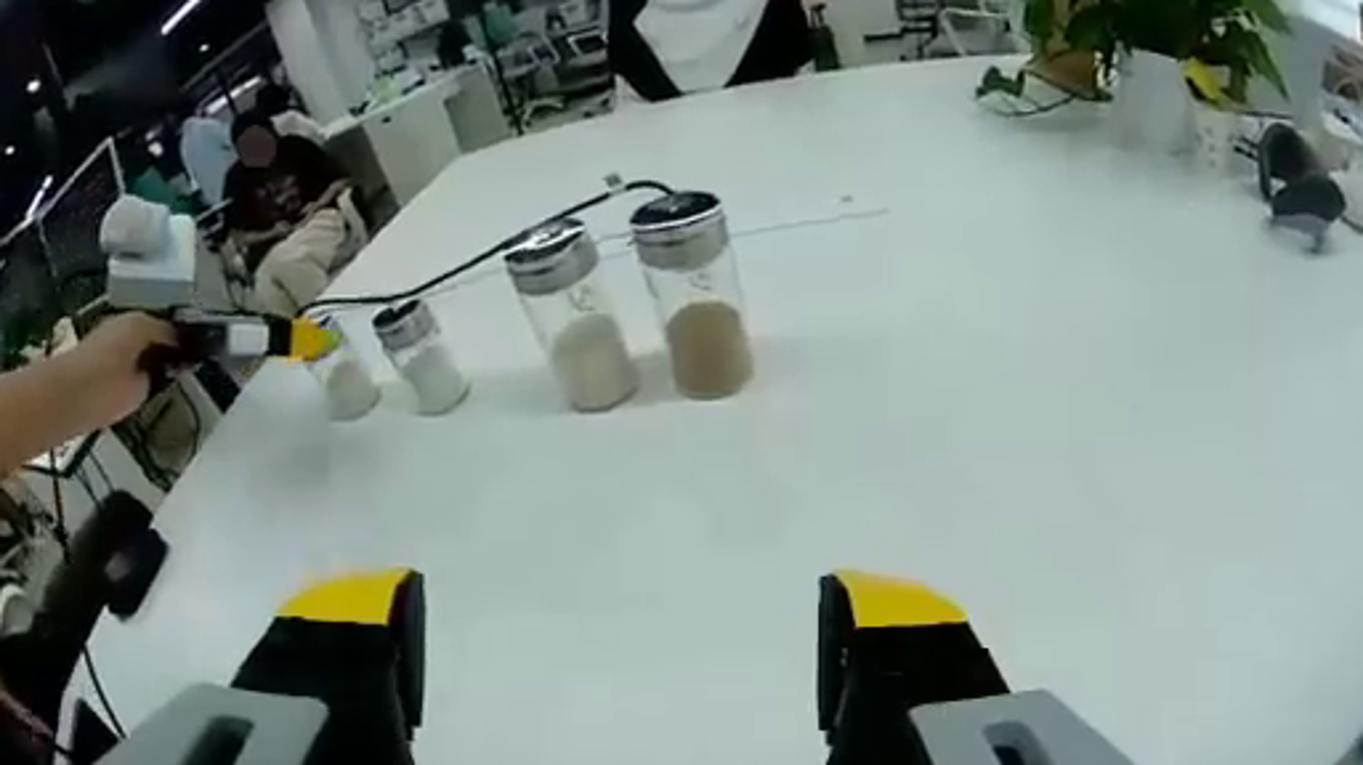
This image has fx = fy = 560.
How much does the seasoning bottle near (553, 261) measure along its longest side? Along its longest axis, the seasoning bottle near (553, 261) measures 12.8cm.
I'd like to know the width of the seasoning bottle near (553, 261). To fit around the seasoning bottle near (553, 261), the fingers should spread 4.6cm.
